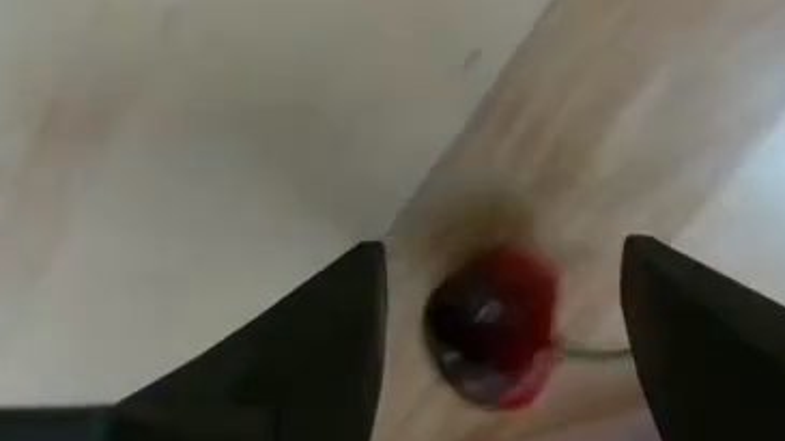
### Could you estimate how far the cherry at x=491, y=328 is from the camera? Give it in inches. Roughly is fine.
5 in

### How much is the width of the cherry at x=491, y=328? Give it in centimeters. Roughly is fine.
2 cm

